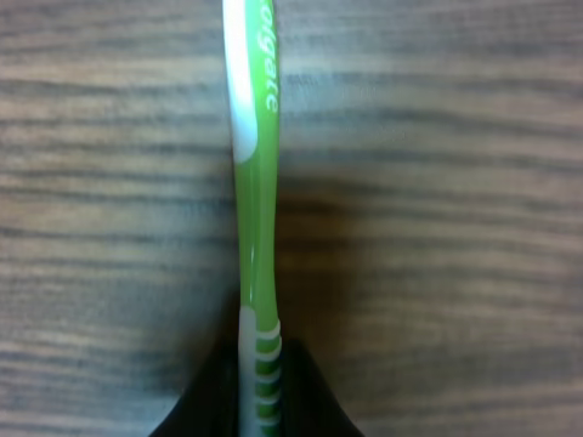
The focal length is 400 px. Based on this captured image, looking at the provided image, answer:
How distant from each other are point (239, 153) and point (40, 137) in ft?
0.160

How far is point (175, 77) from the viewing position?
0.091 meters

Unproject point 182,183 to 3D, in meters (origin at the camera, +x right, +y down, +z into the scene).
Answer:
(-0.027, -0.008, 0.094)

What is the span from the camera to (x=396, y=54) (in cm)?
9.4

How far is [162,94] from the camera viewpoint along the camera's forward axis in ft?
0.299

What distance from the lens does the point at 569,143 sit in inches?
3.88

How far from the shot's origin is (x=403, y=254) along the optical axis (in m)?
0.099

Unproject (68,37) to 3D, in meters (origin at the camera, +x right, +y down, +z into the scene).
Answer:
(-0.053, -0.043, 0.088)

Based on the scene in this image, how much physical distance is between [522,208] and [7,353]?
0.441 feet

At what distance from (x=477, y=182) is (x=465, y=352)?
1.67 inches

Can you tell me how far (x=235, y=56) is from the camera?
0.090 m

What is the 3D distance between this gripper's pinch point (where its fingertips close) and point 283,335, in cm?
1.0

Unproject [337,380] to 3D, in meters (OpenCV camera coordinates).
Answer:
(0.011, 0.041, 0.101)

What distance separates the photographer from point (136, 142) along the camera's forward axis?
3.62 inches

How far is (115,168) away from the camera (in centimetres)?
9.2

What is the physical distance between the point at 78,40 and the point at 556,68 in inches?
4.43

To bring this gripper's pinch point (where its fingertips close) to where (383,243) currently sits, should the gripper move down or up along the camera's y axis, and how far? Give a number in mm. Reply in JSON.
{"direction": "up", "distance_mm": 28}

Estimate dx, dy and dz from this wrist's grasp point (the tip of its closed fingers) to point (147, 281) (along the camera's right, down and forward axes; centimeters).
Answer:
(-2.7, -1.9, 0.1)

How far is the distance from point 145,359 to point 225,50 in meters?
0.079

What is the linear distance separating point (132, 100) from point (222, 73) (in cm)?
2.2

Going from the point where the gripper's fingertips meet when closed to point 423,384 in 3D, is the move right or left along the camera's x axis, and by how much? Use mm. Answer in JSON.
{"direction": "right", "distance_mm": 42}

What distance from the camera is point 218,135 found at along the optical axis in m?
0.093
